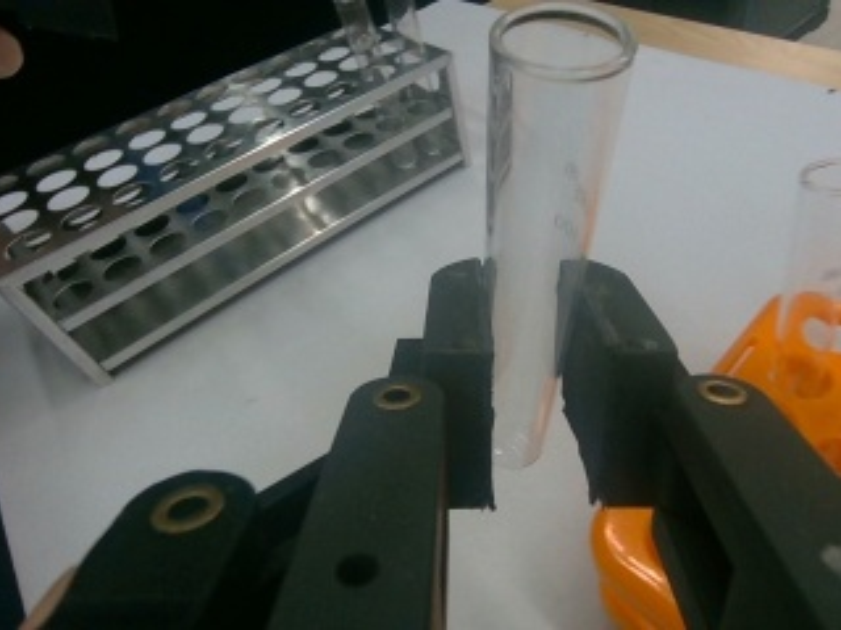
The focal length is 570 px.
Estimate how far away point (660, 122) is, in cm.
37.3
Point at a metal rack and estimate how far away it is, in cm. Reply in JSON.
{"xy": [72, 237], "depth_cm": 24.2}
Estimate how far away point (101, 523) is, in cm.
22.8
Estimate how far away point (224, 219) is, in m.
0.29
